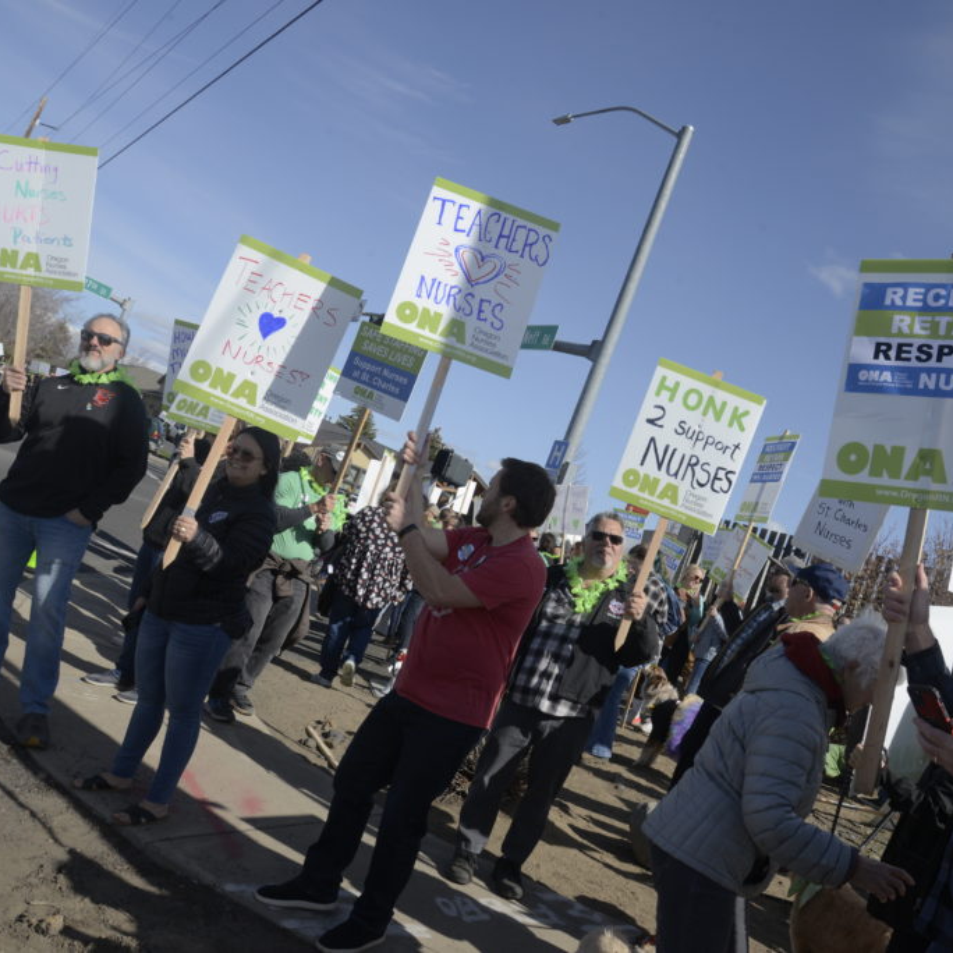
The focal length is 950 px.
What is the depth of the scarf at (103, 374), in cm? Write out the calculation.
Opposite edges: (69, 373), (125, 375)
Real span ~ 25.5 cm
Span in pixels = sqrt((125 - 69)**2 + (375 - 373)**2) = 56 px
Depth = focal length * real span / span in pixels = 950 * 25.5 / 56 = 432.6 cm
